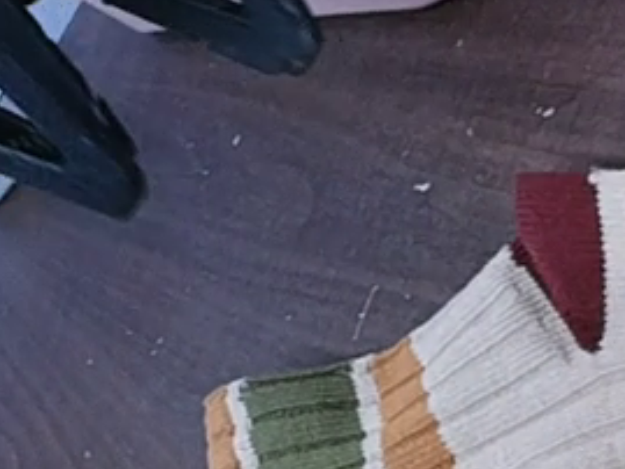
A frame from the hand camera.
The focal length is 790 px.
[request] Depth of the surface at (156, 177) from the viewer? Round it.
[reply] ~39 centimeters
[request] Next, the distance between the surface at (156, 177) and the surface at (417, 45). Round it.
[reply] ~16 centimeters
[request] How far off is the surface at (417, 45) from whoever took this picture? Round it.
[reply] ~28 centimeters
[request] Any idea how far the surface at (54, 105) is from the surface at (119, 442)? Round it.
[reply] ~22 centimeters
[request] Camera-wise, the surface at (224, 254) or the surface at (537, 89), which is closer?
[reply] The surface at (537, 89)
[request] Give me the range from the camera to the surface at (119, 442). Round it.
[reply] ~32 centimeters
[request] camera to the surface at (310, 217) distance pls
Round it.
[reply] ~29 centimeters
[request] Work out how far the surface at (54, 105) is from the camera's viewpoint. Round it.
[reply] ~13 centimeters
